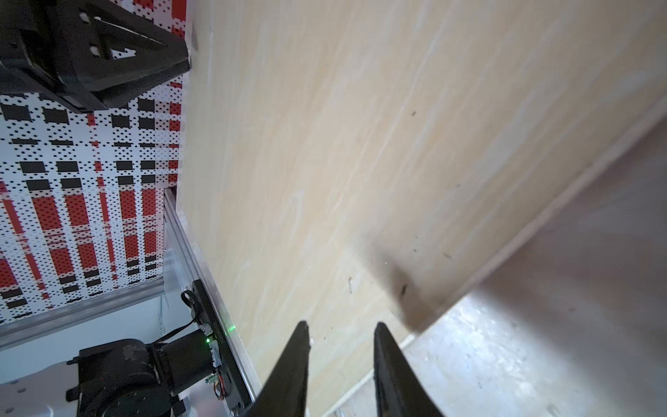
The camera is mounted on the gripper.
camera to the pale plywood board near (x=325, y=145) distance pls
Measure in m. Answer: about 0.127 m
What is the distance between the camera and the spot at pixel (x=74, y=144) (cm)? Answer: about 36.6 cm
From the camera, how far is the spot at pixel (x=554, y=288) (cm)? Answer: about 8.7 cm
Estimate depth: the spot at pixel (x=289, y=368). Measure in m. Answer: about 0.071 m
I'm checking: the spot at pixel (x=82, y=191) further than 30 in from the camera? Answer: no
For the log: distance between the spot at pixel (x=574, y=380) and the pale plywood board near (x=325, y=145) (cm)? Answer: about 13.8 cm
